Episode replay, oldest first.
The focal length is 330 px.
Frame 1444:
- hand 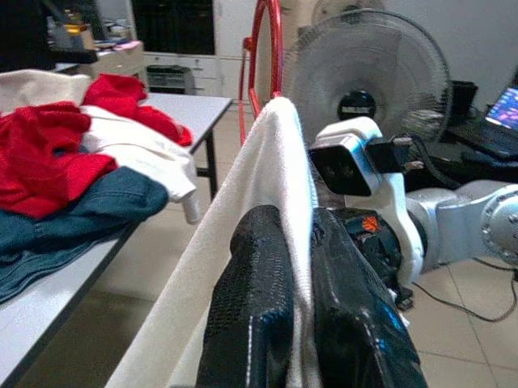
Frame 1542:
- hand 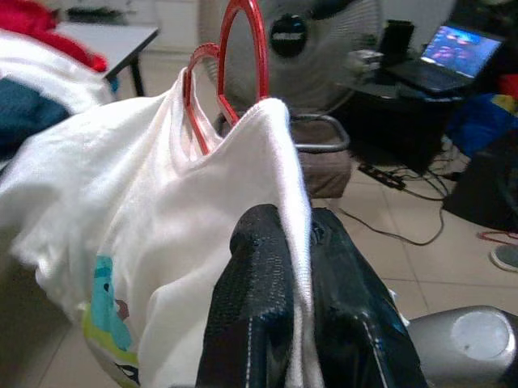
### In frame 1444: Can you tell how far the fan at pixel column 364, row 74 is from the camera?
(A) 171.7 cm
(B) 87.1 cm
(B)

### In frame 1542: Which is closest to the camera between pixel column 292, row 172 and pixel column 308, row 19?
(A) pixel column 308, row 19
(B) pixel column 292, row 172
(B)

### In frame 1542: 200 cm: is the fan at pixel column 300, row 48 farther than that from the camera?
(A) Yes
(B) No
(B)

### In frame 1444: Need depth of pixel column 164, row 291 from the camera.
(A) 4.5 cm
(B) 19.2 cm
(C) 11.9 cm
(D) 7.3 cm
(C)

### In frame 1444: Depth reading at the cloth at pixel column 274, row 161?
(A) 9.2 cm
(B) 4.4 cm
(A)

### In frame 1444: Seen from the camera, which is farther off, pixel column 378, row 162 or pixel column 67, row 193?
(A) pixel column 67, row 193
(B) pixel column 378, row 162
(A)

